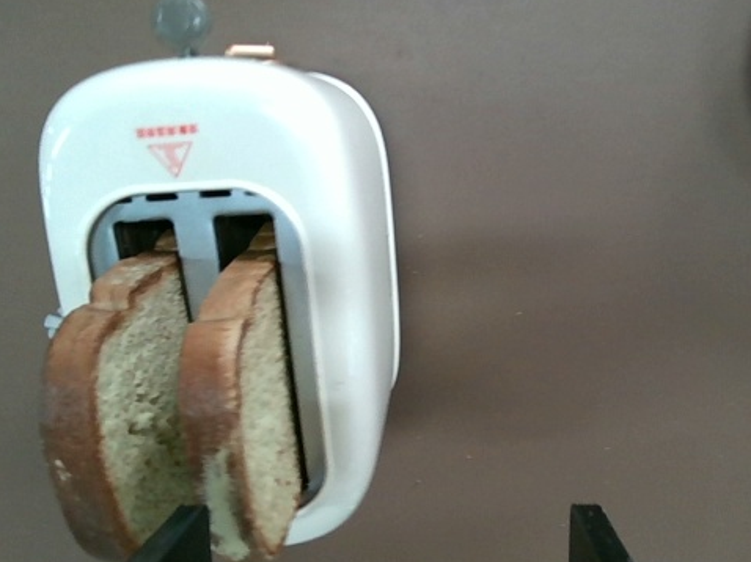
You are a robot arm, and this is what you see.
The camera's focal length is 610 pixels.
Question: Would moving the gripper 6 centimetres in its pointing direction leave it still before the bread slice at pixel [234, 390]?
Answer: no

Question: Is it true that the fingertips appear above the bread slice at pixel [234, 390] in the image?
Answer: No.

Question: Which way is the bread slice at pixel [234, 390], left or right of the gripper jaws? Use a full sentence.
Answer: The bread slice at pixel [234, 390] lies to the gripper's left.

